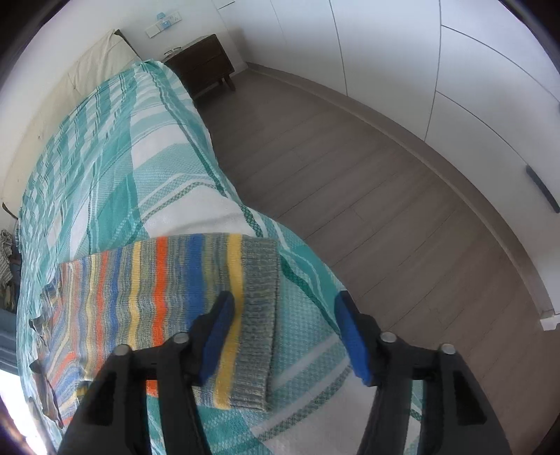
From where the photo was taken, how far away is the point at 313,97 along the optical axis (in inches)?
36.24

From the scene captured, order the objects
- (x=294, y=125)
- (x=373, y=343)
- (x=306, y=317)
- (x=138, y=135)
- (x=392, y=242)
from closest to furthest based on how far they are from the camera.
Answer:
(x=373, y=343), (x=306, y=317), (x=138, y=135), (x=392, y=242), (x=294, y=125)

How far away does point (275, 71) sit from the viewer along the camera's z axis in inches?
40.44

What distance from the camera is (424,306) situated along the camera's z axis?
0.486 m

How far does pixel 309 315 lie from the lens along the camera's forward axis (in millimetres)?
116

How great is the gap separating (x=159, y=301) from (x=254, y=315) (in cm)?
6.4

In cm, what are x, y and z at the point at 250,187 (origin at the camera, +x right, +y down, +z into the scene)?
(-12.5, -20.1, 79.0)

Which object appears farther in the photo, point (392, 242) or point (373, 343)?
point (392, 242)

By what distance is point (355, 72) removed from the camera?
0.586m

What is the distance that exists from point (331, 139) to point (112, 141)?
748mm

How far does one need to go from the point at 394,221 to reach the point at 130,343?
0.672 m

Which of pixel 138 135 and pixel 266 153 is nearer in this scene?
pixel 138 135

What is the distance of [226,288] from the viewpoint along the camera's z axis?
0.387ft

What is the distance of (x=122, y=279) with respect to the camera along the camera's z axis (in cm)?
13.2

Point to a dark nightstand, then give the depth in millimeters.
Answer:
(203,63), 883 millimeters

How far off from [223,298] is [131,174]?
0.186 metres

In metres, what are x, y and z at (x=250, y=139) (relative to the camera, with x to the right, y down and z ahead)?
(-0.149, -0.461, 0.902)

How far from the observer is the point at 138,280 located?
4.98 inches
